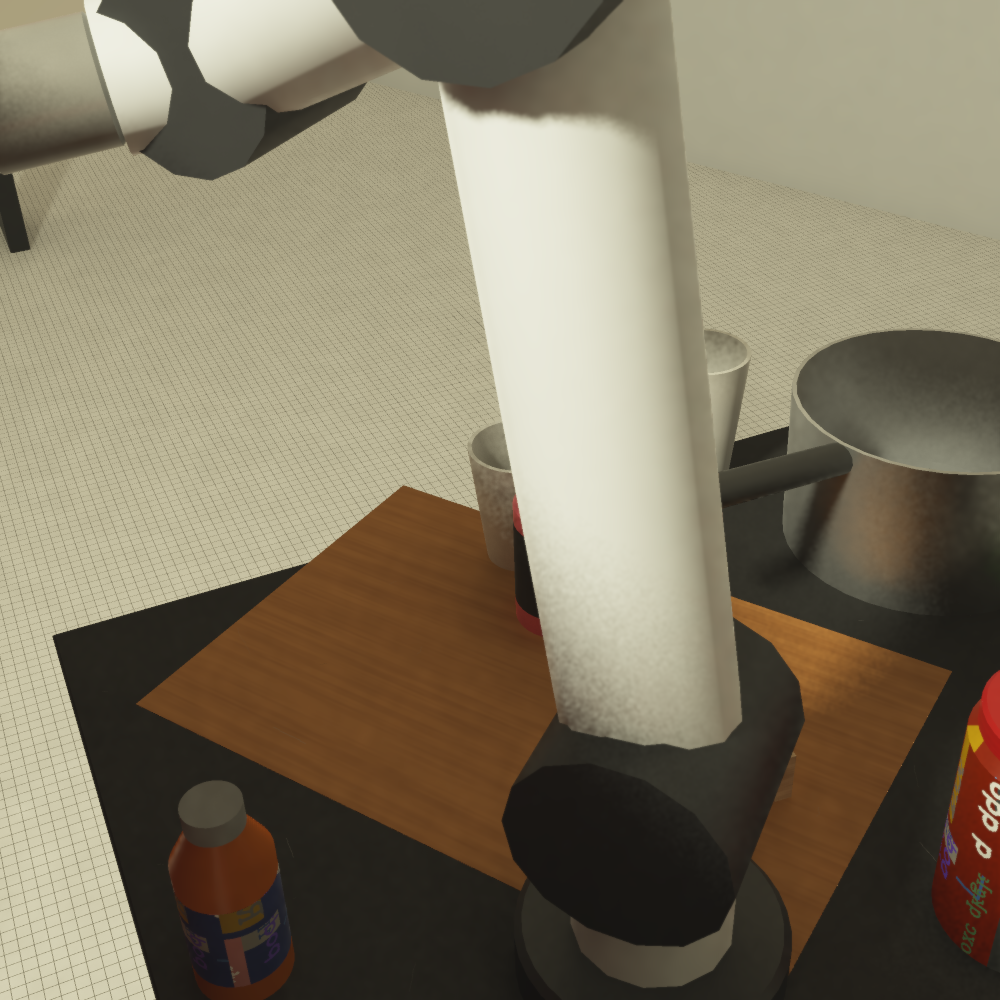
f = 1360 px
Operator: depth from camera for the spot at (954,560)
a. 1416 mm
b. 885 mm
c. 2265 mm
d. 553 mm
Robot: b
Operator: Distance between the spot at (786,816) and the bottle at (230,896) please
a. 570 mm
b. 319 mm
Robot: b
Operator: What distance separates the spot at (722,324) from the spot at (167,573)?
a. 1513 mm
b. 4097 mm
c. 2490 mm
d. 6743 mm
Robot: a
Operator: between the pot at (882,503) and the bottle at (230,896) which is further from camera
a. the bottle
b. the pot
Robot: b
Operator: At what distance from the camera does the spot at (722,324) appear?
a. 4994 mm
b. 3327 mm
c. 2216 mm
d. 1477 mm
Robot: b
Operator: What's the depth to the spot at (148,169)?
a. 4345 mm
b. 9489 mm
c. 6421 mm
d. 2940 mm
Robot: a
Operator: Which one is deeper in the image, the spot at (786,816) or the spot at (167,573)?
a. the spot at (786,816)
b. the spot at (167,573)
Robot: b
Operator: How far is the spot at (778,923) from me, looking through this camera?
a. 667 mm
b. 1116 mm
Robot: a
